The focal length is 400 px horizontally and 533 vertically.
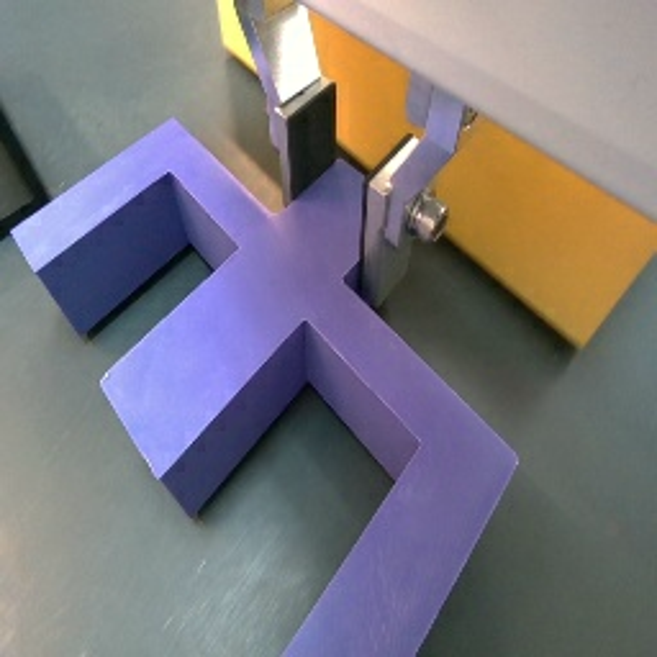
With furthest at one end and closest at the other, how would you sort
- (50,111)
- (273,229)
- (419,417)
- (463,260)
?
(50,111)
(463,260)
(273,229)
(419,417)

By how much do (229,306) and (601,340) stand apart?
145 mm

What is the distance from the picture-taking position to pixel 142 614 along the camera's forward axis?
0.116m

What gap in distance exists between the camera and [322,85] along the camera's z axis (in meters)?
0.144

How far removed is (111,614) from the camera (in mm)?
116

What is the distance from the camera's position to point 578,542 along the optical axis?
0.125 m

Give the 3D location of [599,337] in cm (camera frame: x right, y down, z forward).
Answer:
(11.1, 0.3, 15.9)

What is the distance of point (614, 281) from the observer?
12.9 cm

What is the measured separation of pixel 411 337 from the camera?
0.159m

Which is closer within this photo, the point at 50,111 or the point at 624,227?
the point at 624,227

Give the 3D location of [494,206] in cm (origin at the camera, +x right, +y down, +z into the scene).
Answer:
(6.6, -3.5, 15.2)

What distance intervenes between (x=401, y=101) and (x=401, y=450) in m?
0.106

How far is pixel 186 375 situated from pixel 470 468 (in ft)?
0.280

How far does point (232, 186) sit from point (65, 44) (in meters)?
0.185

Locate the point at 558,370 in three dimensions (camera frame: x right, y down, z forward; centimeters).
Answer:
(9.1, 1.2, 15.2)

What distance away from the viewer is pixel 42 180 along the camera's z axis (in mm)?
198

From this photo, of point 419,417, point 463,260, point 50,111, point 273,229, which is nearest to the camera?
point 419,417

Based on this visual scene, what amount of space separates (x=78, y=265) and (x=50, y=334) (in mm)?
27

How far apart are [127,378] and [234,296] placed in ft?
0.126

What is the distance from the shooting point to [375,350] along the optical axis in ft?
0.415

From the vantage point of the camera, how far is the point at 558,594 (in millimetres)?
119

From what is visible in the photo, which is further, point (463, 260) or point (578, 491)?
point (463, 260)
